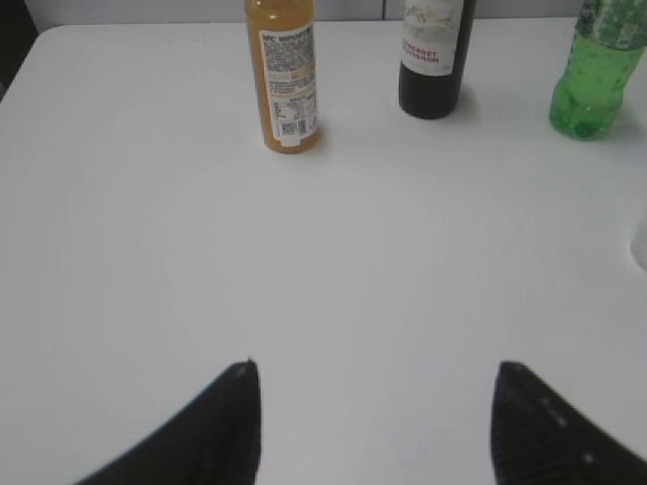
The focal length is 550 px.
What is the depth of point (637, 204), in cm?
47.9
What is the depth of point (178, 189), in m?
0.476
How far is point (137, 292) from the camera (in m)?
0.407
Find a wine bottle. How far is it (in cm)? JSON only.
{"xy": [436, 25], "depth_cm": 46.3}
